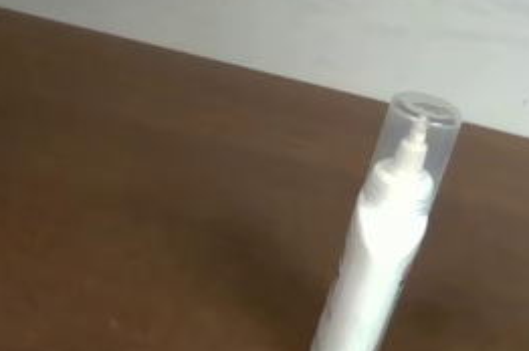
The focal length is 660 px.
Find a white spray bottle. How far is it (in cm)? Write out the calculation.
Pixel: (422, 122)
Opposite edges: (348, 234), (413, 256)
Apparent size = sqrt((413 - 348)^2 + (256 - 234)^2) = 69 px
Physical size ≈ 2.8 cm
Depth = focal length * physical size / apparent size = 660 * 2.8 / 69 = 26.8 cm
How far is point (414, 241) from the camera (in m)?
0.269
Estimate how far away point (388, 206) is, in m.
0.262
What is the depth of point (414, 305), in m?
0.383
